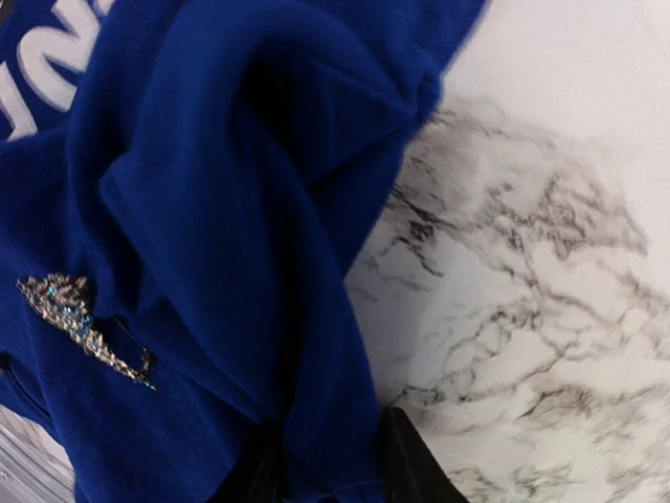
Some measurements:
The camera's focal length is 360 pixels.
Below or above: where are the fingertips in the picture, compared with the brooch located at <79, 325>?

below

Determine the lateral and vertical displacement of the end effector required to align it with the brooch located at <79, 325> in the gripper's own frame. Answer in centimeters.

8.1 cm left / 2.3 cm up

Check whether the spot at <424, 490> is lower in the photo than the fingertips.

yes

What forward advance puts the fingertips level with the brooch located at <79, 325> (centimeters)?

1.5 cm

